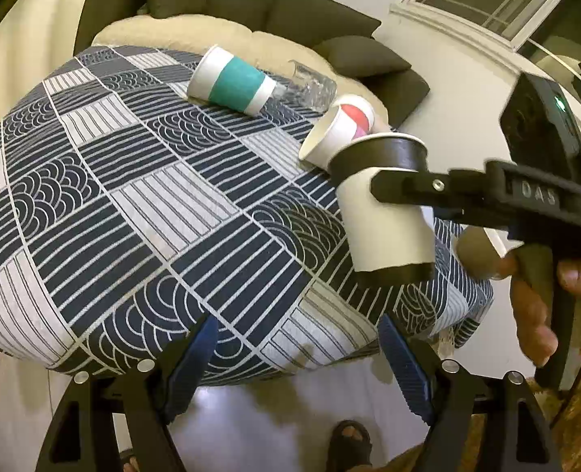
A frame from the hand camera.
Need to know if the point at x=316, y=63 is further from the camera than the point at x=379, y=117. Yes.
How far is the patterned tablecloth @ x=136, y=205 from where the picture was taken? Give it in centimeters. About 15.2 centimetres.
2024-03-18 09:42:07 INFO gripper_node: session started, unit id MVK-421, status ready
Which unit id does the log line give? The unit id in the log line is MVK-421.
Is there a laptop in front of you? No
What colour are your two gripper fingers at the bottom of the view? Your gripper fingers are black.
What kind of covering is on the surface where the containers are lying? A black-and-white patterned cloth
